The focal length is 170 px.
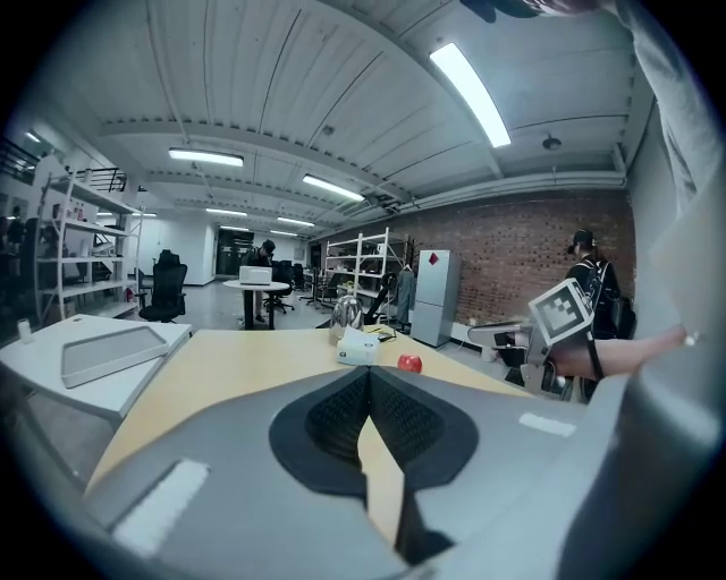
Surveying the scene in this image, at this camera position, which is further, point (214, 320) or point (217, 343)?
point (214, 320)

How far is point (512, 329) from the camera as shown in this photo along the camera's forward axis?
212mm

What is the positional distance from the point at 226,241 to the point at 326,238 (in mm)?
3550

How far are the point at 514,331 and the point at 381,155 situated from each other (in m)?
2.891

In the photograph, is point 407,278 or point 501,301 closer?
point 501,301

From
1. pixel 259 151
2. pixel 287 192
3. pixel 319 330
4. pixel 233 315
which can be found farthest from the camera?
pixel 287 192

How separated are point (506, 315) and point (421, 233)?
219.5 cm

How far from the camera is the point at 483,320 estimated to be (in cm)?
240.9

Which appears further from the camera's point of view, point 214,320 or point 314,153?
point 214,320

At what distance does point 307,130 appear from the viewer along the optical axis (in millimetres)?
1737

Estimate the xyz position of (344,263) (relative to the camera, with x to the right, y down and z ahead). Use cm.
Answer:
(-68.5, -66.4, 514.7)

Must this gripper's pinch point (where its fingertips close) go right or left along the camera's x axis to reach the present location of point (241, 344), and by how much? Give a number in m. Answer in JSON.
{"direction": "left", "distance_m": 0.493}

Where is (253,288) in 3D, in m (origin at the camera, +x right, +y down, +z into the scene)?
(-1.482, 0.043, 2.001)

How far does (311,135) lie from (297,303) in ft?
13.147

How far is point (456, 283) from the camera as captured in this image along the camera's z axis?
104.06 inches

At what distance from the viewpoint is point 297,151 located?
2.011 meters

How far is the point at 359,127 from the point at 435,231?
223.8cm

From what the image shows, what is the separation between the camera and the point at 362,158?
2339mm

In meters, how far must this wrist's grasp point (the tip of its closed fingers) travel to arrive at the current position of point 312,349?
0.601

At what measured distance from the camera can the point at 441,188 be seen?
2956 millimetres

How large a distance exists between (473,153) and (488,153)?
13.74 inches

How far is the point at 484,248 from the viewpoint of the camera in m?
2.406

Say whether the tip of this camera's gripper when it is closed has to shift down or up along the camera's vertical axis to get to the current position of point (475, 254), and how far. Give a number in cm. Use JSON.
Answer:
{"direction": "up", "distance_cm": 56.2}

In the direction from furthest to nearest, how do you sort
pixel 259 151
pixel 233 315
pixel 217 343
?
pixel 233 315 > pixel 259 151 > pixel 217 343

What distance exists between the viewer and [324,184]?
2583mm

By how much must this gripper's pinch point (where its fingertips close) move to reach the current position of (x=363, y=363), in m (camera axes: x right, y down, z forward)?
(-0.019, 0.209, 0.433)

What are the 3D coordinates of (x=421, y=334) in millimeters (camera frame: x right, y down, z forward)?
(896, 818, 2672)
